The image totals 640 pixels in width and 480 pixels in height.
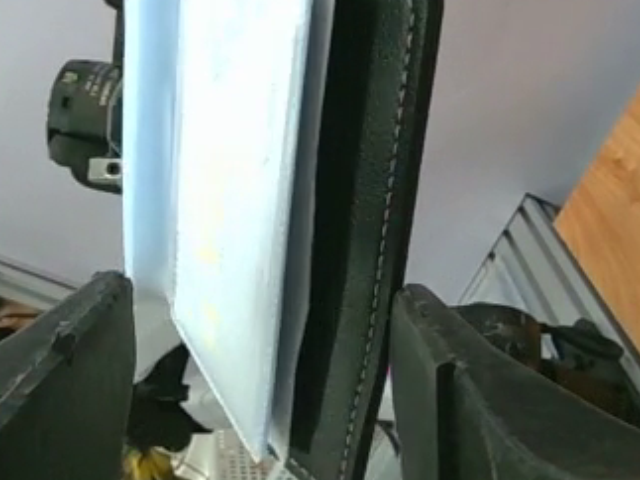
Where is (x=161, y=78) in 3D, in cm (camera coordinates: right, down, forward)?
(-3.6, -3.7, 19.1)

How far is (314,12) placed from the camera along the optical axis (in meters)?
0.130

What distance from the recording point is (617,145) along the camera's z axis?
75.6 cm

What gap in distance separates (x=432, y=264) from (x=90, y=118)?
56.9 centimetres

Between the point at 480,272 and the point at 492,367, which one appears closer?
the point at 492,367

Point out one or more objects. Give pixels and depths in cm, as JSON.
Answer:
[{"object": "sleeve pages", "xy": [228, 173], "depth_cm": 16.5}]

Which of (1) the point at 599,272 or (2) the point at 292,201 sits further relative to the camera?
(1) the point at 599,272

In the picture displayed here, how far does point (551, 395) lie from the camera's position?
0.091 m

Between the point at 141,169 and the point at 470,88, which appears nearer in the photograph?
the point at 141,169

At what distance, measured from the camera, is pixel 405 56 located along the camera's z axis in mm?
124

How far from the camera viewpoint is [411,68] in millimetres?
125

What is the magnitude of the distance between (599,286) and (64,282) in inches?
21.20

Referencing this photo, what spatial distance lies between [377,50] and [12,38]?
0.732 metres

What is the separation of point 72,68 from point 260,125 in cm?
29.7

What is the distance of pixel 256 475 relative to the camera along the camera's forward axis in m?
1.097

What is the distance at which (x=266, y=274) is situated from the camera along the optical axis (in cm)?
15.6

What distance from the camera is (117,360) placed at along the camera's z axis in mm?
133

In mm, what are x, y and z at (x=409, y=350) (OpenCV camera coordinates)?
(12, 14, 113)
